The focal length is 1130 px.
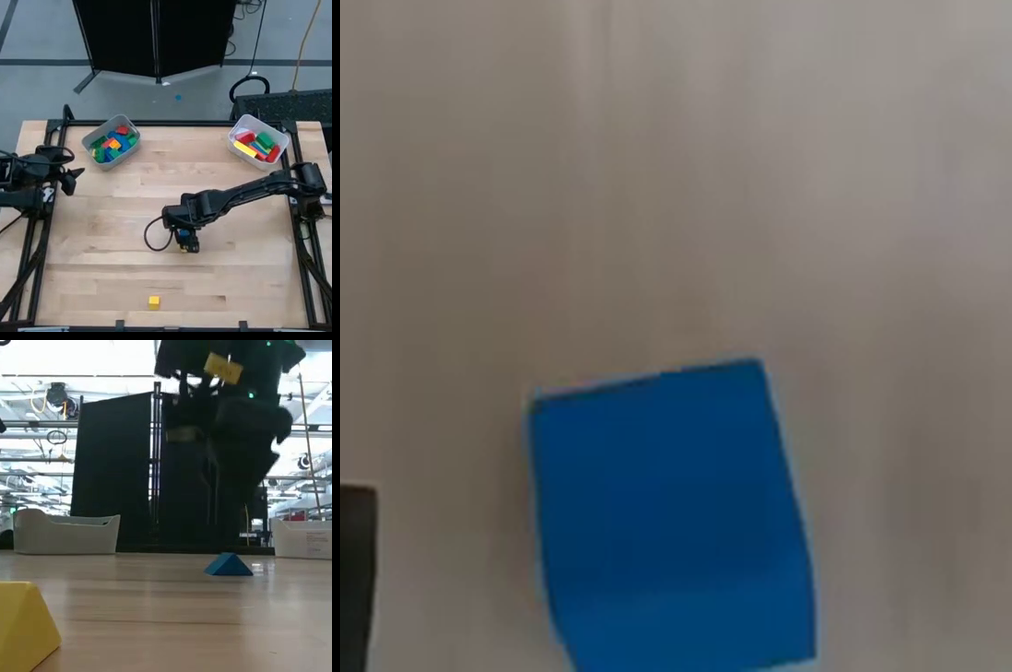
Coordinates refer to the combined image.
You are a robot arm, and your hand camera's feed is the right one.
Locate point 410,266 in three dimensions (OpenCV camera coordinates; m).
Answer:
(-0.034, -0.009, 0.143)

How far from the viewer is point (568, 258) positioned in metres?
0.144

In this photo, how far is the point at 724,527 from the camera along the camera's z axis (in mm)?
127

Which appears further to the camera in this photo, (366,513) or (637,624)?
(637,624)

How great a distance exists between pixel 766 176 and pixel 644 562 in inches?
2.02

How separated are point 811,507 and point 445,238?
5.8 centimetres

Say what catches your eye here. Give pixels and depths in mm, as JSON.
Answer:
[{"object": "small blue block", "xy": [676, 527], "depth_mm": 128}]

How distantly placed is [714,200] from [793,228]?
11mm

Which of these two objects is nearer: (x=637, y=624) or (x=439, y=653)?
(x=637, y=624)

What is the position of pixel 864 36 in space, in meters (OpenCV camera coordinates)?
(0.023, -0.038, 0.143)

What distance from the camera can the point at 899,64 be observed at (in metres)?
0.144

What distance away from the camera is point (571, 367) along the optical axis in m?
0.145

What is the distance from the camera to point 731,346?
0.479 feet

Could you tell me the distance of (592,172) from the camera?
14.3 cm

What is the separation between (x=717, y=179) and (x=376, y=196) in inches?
1.72

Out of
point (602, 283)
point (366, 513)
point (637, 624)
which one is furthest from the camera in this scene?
point (602, 283)

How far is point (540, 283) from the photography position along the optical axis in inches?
5.67

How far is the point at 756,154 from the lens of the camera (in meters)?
0.144
